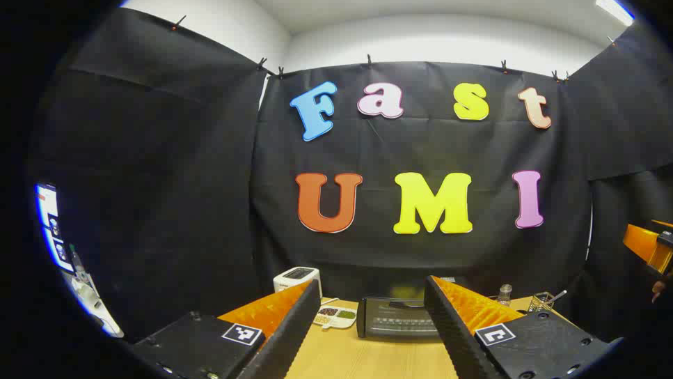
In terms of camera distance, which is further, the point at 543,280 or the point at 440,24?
the point at 440,24

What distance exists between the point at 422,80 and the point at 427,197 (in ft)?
2.15

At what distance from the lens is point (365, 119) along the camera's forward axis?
3.187 feet

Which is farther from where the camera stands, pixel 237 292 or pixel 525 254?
pixel 237 292

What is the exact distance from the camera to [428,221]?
81.5 cm

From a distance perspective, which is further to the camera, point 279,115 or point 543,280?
point 279,115

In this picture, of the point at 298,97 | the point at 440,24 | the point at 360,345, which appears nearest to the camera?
the point at 360,345

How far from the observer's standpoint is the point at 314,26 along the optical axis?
1682 millimetres

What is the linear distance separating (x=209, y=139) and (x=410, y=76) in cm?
100.4

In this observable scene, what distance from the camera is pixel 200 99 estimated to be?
2.575 feet

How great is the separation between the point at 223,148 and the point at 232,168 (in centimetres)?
11.5

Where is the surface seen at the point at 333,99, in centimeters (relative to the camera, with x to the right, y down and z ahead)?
(-2.8, -50.1, 102.5)

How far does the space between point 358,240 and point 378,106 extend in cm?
68.9

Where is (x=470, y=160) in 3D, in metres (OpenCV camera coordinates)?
(0.562, -0.140, 0.809)

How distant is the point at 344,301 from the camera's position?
0.82m

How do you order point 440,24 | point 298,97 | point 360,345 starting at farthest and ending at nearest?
point 440,24 > point 298,97 > point 360,345

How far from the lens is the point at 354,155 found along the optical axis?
37.92 inches

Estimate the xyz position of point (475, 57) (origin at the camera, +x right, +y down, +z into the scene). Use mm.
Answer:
(943, -1096, 1094)

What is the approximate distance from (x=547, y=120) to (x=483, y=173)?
0.50 m

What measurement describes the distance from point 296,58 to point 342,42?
431mm

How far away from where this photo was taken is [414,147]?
0.89m

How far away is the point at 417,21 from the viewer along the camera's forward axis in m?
1.36

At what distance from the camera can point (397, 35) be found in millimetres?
1410
